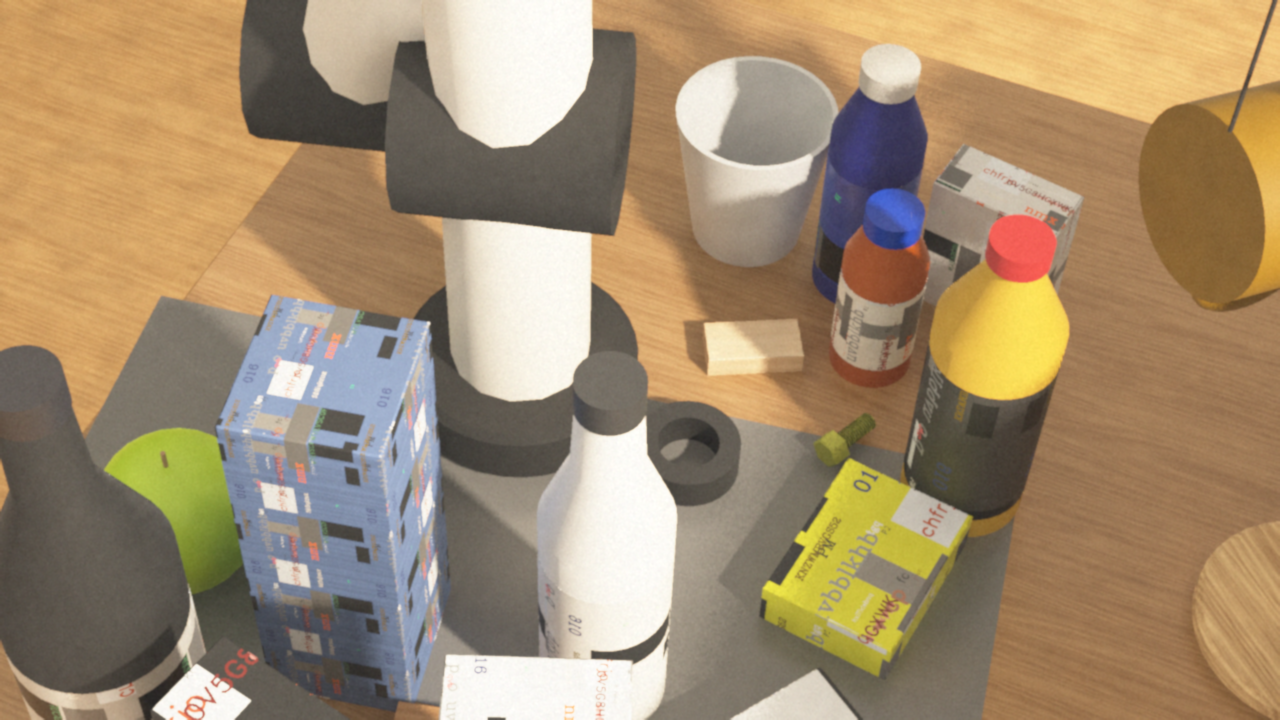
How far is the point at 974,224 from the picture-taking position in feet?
3.588

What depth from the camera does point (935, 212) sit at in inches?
43.47

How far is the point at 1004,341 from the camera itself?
0.948 meters

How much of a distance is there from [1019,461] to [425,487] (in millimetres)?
296

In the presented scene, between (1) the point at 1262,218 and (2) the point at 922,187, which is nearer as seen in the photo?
(1) the point at 1262,218

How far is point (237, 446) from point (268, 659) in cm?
16.7

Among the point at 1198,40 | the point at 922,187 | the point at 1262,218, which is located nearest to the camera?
the point at 1262,218

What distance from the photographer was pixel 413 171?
0.925 meters

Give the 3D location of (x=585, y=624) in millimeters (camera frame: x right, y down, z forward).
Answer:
(-24, 115, 905)

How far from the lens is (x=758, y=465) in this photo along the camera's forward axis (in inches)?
42.59

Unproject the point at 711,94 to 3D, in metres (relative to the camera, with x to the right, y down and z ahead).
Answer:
(0.040, -0.147, 1.151)

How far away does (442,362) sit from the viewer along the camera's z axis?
1.075m

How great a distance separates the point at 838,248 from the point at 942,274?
0.061m

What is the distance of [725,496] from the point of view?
1.069m

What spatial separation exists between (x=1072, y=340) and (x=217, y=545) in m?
0.477

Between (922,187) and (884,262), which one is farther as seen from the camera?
(922,187)

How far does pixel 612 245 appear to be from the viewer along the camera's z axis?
1.178m

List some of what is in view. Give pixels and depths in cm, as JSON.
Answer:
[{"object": "box", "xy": [865, 568], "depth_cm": 101.0}, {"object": "bottle", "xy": [869, 154], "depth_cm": 106.3}]
